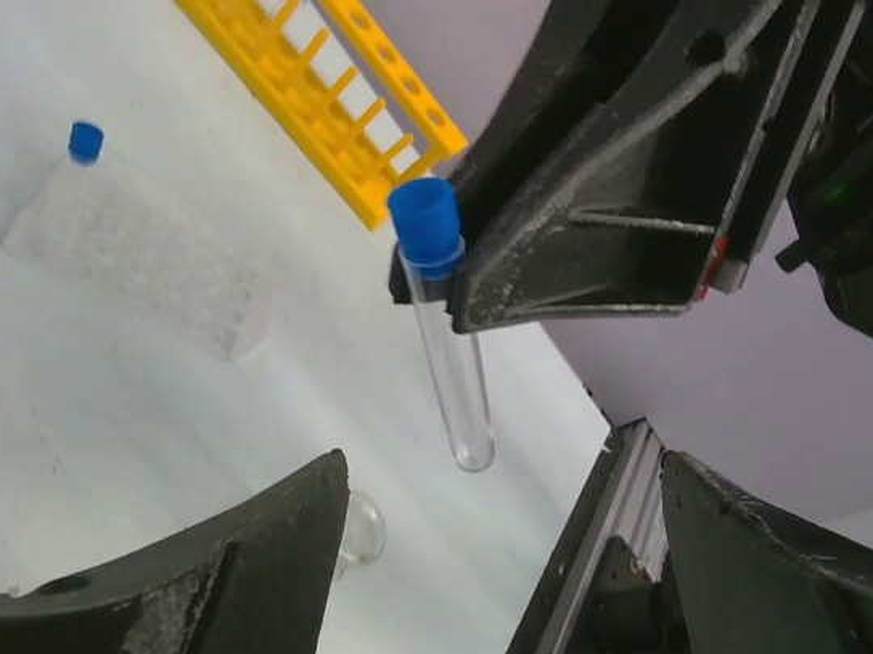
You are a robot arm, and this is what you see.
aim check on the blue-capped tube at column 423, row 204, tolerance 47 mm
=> nope
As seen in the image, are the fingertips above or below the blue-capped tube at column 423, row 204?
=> below
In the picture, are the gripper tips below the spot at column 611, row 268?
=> yep
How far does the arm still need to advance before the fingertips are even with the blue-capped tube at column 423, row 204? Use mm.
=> 21
